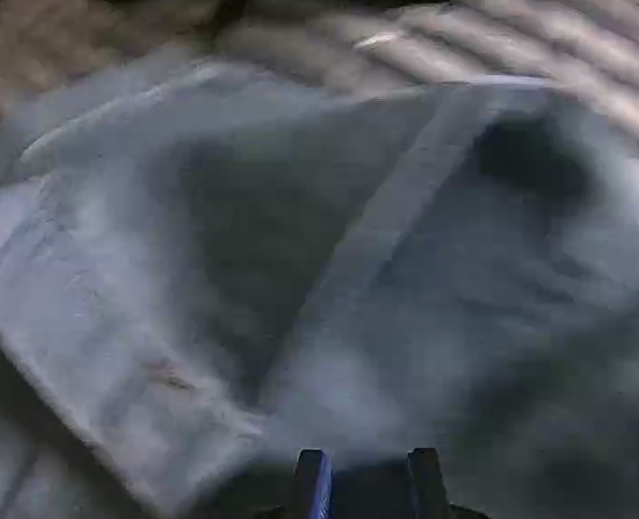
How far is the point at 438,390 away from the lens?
0.404ft

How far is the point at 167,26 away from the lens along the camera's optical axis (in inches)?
9.10

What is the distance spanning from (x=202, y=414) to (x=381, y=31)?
142 millimetres

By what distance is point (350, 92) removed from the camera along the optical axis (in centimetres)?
18.3

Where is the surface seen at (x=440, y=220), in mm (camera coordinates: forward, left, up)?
(140, -30, 10)

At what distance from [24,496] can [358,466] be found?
107mm

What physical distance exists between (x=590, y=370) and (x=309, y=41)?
150 millimetres

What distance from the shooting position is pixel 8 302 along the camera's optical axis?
0.128 metres

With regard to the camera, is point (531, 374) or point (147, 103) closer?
point (531, 374)

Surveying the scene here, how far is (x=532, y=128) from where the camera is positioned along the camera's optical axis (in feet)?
0.471

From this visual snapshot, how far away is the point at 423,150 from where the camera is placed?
141 millimetres

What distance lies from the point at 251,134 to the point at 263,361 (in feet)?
0.212

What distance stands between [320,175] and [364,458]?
0.238 ft

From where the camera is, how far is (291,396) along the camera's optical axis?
0.131m

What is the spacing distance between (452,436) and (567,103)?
0.336 ft

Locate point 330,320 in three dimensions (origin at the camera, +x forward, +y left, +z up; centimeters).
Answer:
(13.7, -0.3, -1.5)

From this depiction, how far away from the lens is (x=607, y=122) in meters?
0.151

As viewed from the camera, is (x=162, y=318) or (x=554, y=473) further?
(x=162, y=318)

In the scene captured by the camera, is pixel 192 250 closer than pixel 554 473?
No

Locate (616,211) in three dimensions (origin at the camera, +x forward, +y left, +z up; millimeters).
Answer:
(133, -78, 14)

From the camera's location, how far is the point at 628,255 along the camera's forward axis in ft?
0.413
